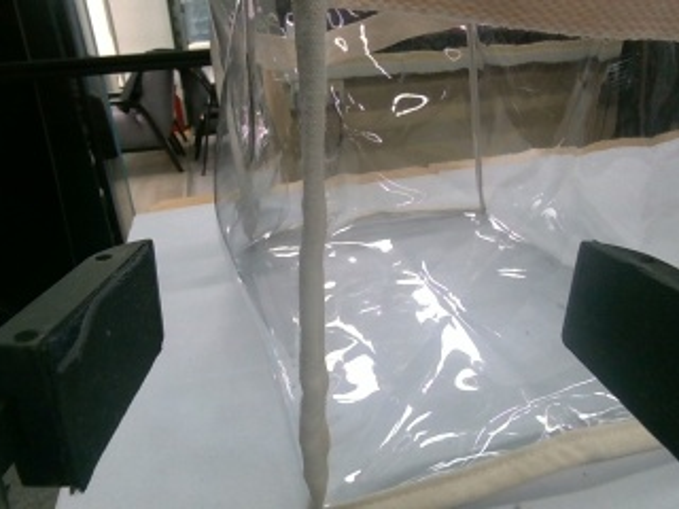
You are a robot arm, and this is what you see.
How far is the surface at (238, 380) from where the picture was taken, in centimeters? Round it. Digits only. 23
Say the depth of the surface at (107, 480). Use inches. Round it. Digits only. 7
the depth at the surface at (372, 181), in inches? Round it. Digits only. 19
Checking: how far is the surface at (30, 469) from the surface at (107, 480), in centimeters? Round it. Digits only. 15
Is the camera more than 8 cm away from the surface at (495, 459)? yes
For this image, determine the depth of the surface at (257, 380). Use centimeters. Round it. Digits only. 23
